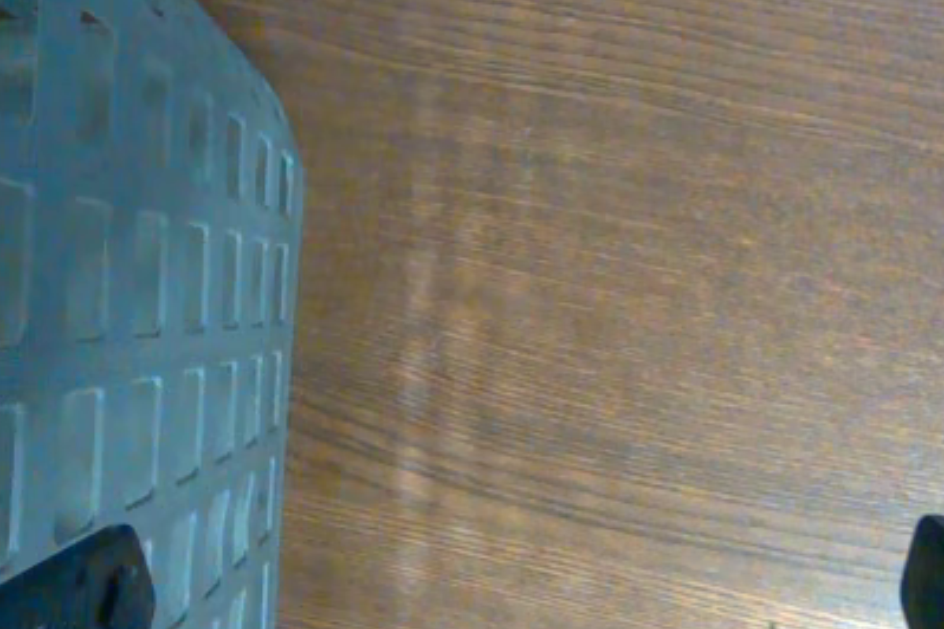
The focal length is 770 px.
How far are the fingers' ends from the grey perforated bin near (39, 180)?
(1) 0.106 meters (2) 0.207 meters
1
